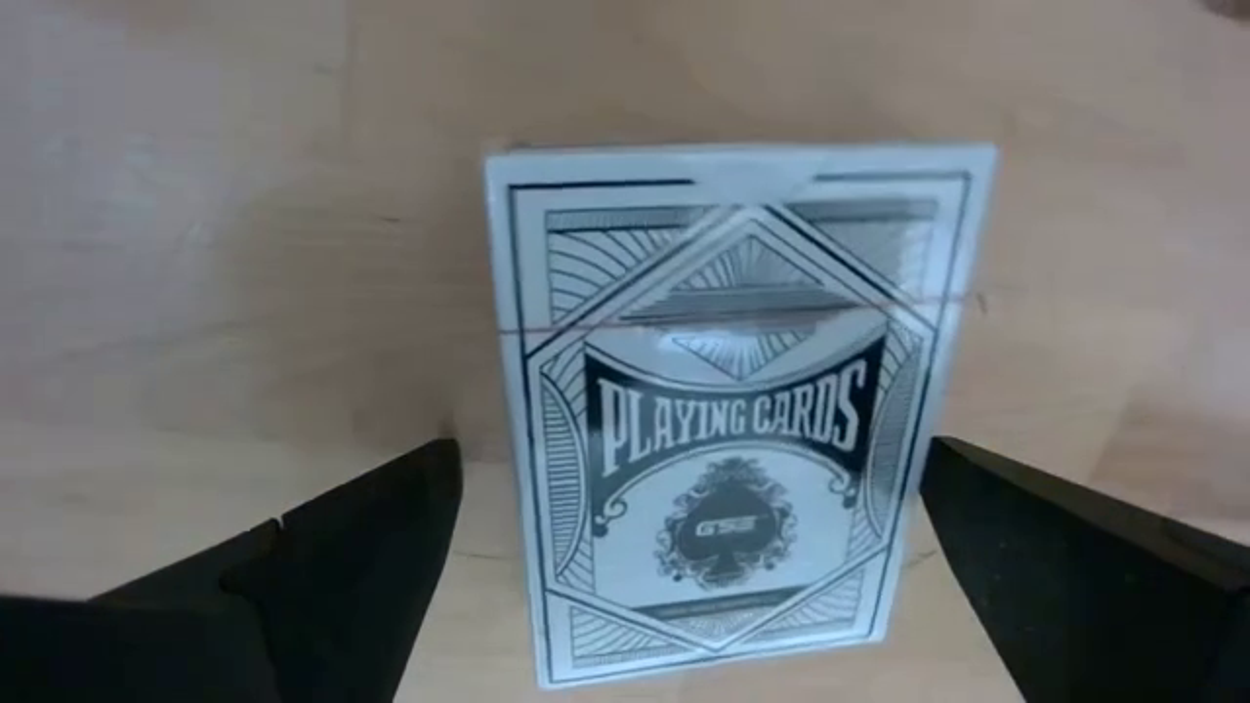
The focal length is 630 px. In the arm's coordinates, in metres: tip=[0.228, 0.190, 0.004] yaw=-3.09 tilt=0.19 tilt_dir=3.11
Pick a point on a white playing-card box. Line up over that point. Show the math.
White playing-card box: pixel (733, 391)
Where the gripper would land: (688, 460)
Error right in the picture ≈ 0.003 m
Error up in the picture ≈ 0.018 m
Picture right, in the arm's axes = (cos(yaw), sin(yaw)) = (cos(-3.09), sin(-3.09)) = (-0.999, -0.052)
Picture up, in the arm's axes = (-sin(yaw), cos(yaw)) = (0.052, -0.999)
Move = error right · picture right + error up · picture up = 0.003 · (-0.999, -0.052) + 0.018 · (0.052, -0.999) = (-0.002, -0.018) m
New position = tip + move = (0.228, 0.190) + (-0.002, -0.018) = (0.226, 0.172) m
Distance to move = √((-0.002)² + (-0.018)²) = 0.018 m
Lined up already (within 0.02 m)? 0.018 < 0.02, so yes
